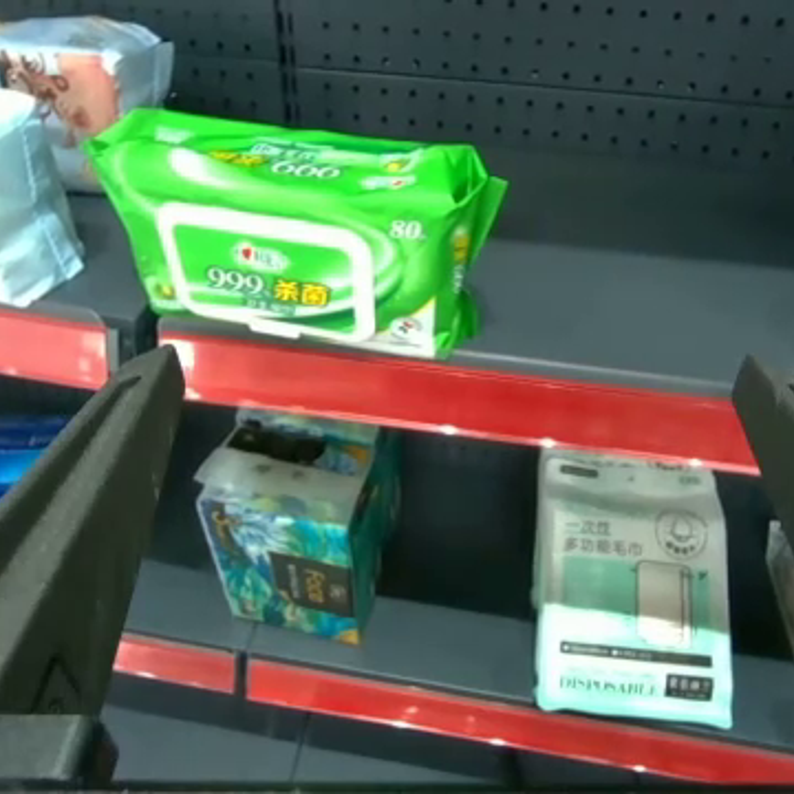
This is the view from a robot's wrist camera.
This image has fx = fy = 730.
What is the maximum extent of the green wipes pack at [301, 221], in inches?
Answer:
7.3 inches
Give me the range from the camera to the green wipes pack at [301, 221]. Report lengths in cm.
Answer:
34.8 centimeters
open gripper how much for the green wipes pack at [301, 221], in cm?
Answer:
10.7 centimeters
